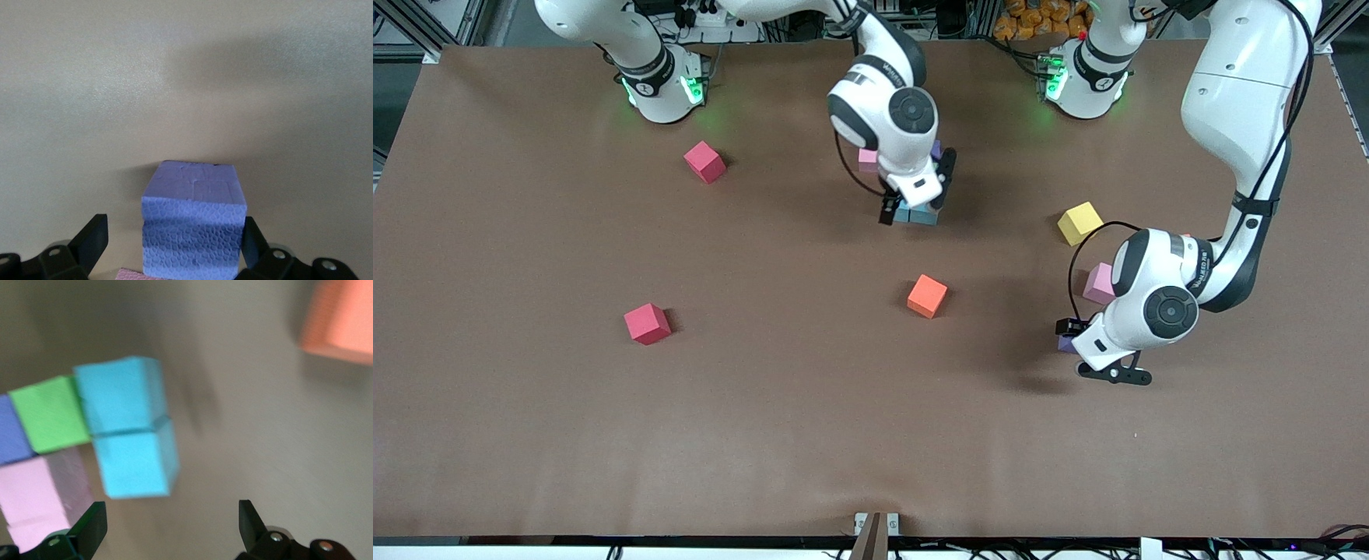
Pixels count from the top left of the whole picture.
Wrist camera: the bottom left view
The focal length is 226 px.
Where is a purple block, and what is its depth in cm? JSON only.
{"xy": [29, 485], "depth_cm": 21.9}
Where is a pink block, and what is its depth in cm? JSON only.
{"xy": [32, 499], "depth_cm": 22.2}
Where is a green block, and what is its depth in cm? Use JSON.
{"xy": [50, 420], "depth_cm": 20.3}
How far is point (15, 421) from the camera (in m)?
0.208
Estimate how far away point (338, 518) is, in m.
0.255
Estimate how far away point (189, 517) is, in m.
0.279
